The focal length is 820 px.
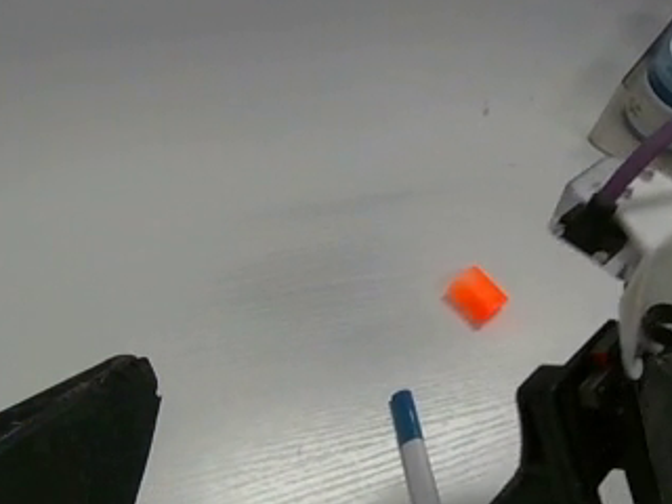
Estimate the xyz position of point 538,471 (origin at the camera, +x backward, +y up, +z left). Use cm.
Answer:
(-31.8, -8.7, -8.1)

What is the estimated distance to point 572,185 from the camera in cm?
30.0

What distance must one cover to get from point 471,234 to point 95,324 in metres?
0.24

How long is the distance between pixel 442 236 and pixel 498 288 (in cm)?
5.5

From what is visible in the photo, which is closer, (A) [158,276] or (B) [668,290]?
(B) [668,290]

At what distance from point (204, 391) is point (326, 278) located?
10.3cm

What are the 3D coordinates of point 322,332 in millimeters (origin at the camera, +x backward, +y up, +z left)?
(-476, -47, 7)

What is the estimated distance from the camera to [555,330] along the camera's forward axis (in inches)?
19.95

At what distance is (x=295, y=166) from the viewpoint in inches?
21.43

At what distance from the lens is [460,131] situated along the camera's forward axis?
593 millimetres

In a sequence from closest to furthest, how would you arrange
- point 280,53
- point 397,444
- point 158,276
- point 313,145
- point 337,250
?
point 397,444 < point 158,276 < point 337,250 < point 313,145 < point 280,53

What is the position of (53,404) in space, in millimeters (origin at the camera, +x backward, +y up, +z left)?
(-121, -22, 40)

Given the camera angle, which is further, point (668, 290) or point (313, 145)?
point (313, 145)

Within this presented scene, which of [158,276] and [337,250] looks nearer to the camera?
[158,276]

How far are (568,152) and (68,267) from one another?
0.36 meters

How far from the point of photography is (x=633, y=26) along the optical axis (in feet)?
2.34

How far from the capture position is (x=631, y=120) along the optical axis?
1.989 feet

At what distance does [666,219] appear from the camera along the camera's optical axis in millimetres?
284

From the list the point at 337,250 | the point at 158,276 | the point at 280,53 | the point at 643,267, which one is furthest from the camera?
the point at 280,53

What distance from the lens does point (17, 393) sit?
42.6cm

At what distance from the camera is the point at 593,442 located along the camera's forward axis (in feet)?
0.98

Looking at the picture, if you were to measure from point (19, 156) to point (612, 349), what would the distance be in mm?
371

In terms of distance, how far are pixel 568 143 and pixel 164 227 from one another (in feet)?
1.00
